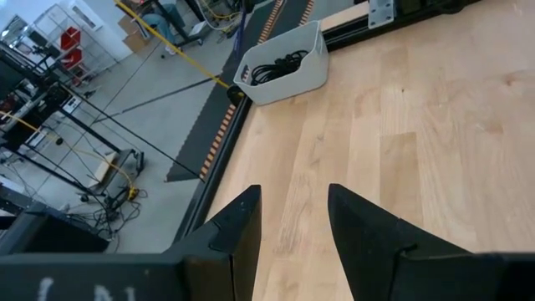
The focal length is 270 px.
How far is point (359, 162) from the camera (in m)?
0.396
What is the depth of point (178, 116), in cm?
291.5
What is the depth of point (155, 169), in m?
2.425
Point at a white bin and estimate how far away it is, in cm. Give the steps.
Location: (303, 38)
Opposite edges: (238, 85), (326, 49)
Span in pixels = sqrt((326 - 238)**2 + (85 - 49)**2) = 95 px
Physical span ~ 20.2 cm
Distance from the camera = focal length * physical span / span in pixels = 270 * 20.2 / 95 = 57.4 cm
